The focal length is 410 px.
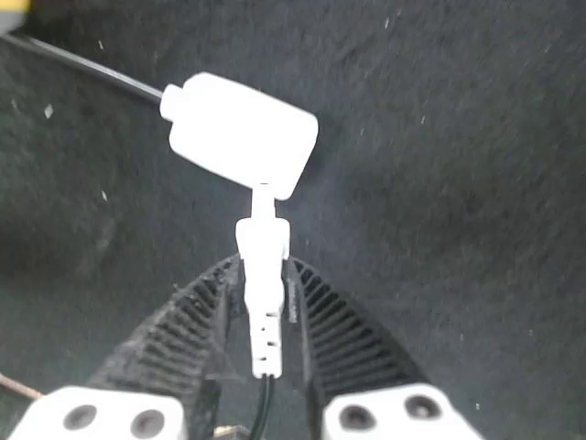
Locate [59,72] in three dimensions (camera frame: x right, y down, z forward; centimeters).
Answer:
(-8.7, -5.3, 15.9)

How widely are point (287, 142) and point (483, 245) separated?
3.85 inches

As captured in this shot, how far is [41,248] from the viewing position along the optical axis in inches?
7.33

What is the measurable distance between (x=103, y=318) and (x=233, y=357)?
64mm

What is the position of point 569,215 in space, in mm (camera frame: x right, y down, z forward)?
(116, 1, 173)

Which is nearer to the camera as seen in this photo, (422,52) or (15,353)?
(422,52)

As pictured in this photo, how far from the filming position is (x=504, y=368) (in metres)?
0.202

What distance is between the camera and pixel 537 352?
198mm

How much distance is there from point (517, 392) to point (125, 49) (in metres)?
0.235

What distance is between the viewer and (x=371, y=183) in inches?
6.71

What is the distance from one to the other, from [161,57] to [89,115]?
0.124 feet

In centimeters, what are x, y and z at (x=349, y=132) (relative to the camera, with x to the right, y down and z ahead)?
(2.4, -3.2, 16.3)

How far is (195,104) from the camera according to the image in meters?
0.144

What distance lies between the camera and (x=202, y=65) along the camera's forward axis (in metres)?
0.156

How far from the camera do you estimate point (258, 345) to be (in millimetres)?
124

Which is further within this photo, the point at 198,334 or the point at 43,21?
the point at 43,21

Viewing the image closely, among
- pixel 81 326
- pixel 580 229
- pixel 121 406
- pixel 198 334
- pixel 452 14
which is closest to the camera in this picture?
pixel 121 406

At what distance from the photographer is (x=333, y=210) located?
17.5 centimetres

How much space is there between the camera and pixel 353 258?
0.183m

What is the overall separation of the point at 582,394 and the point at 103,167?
251 mm

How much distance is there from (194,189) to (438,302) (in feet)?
0.392

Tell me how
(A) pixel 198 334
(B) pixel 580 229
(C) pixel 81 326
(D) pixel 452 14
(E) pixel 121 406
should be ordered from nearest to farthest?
1. (E) pixel 121 406
2. (A) pixel 198 334
3. (D) pixel 452 14
4. (B) pixel 580 229
5. (C) pixel 81 326

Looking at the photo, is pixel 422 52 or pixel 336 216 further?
pixel 336 216
